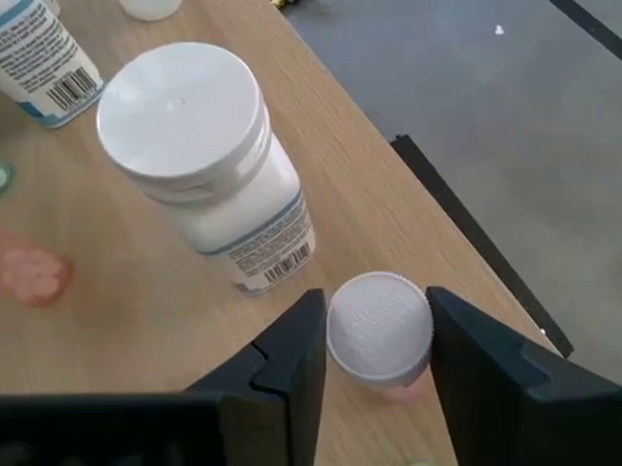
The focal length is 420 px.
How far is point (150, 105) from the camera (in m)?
0.098
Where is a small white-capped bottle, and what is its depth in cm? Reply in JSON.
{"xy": [379, 329], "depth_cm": 9.4}
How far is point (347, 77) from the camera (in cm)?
141.3
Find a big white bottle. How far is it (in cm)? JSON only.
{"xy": [205, 163], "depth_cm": 9.3}
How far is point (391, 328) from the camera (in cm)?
9.4
